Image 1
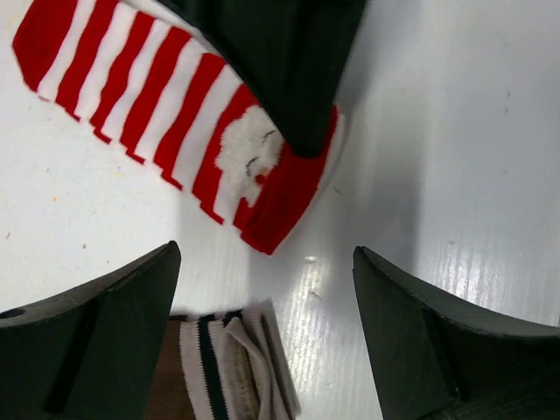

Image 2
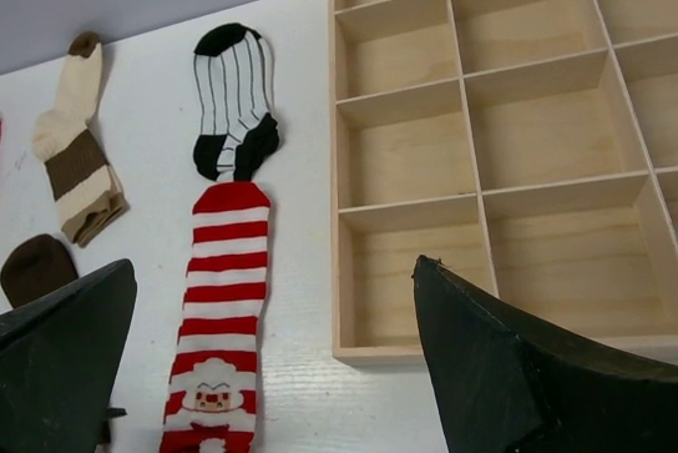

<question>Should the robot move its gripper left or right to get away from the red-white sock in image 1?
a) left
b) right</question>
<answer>b) right</answer>
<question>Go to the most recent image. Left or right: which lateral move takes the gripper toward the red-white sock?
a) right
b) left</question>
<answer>b) left</answer>
